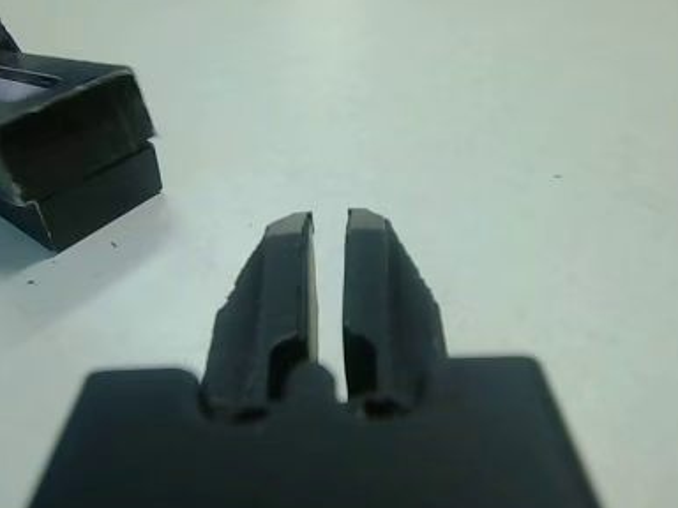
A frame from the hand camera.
Prompt: The spot at pixel (219, 180) from the spot at pixel (527, 177), distance (cm)?
Response: Just about 13.9 cm.

Prompt: Depth-wise, which is further back, the spot at pixel (634, 39) or the spot at pixel (177, 48)?
Response: I think the spot at pixel (634, 39).

Prompt: The spot at pixel (177, 48) is how far from the spot at pixel (30, 325) (cm)?
Response: roughly 21.4 cm

Prompt: How far from the spot at pixel (634, 39) is the spot at pixel (202, 76) (cm)?
Response: That's roughly 30.1 cm.

